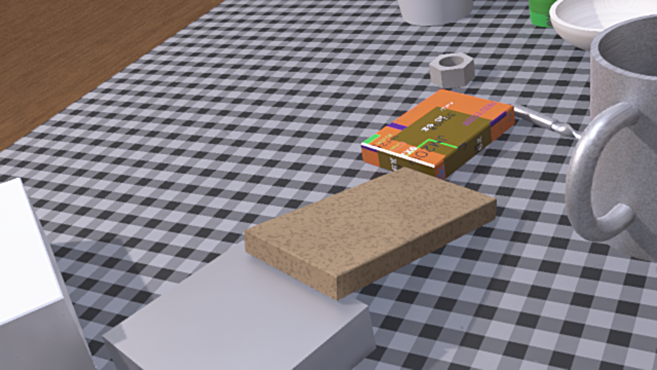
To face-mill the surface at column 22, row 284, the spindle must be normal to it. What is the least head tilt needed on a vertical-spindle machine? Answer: About 0 deg
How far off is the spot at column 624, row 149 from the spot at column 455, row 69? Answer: About 20.1 centimetres
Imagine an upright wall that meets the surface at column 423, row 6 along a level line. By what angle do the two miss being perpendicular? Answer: About 81 deg
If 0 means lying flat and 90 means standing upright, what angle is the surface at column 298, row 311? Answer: About 0 deg
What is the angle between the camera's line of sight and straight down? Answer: About 58 deg
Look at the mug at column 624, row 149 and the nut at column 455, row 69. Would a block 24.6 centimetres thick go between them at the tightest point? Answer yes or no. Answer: No
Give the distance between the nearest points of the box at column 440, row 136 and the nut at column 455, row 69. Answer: About 2.6 centimetres
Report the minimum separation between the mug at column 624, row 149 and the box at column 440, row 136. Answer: About 7.6 centimetres
